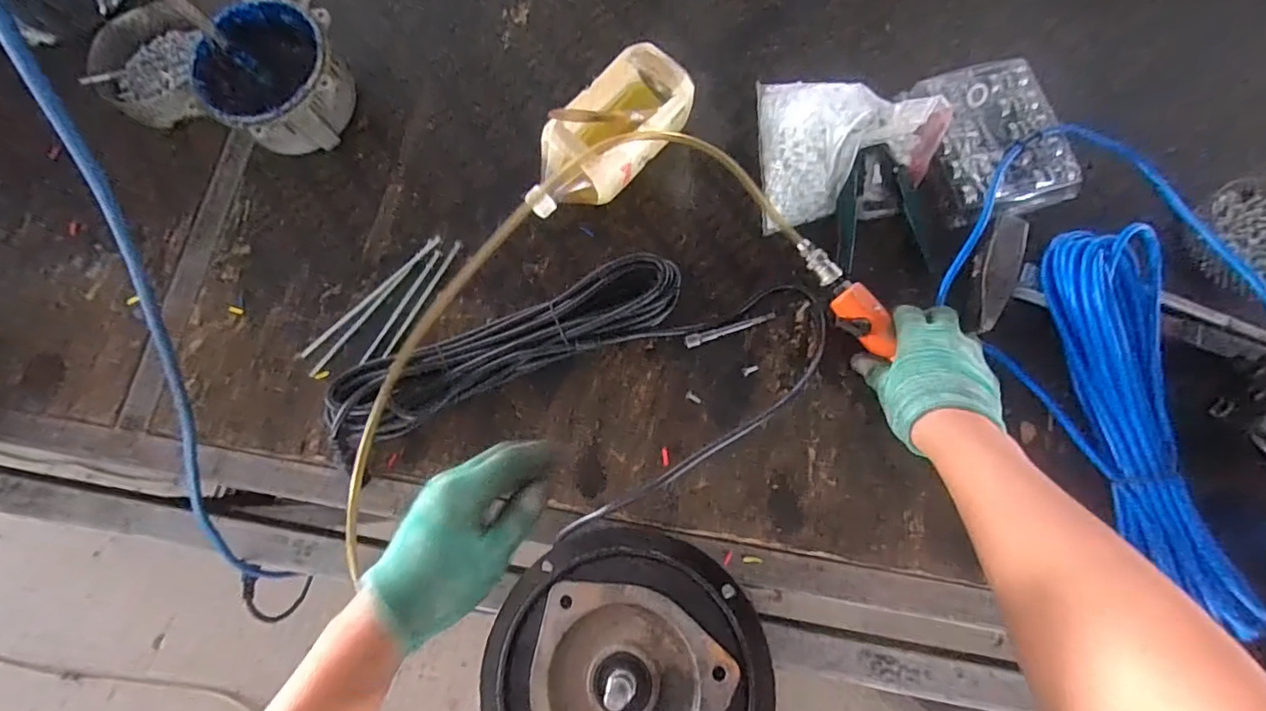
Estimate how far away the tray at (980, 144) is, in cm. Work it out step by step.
Edges: (964, 67), (1020, 213)
Actual span ≈ 17.1 cm
Span in the image = sqrt((1020 - 964)^2 + (213 - 67)^2) = 156 px
Focal length ≈ 550 px
Distance from the camera = focal length * actual span / span in the image = 550 * 17.1 / 156 = 60.3 cm
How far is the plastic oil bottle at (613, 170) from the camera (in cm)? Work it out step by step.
Edges: (683, 67), (536, 214)
Actual span ≈ 22.4 cm
Span in the image = sqrt((683 - 536)^2 + (214 - 67)^2) = 208 px
Distance from the camera = focal length * actual span / span in the image = 550 * 22.4 / 208 = 59.2 cm
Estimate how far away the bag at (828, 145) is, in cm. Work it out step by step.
Edges: (757, 104), (950, 104)
Actual span ≈ 20.7 cm
Span in the image = 950 - 757 = 193 px
Distance from the camera = focal length * actual span / span in the image = 550 * 20.7 / 193 = 59.0 cm
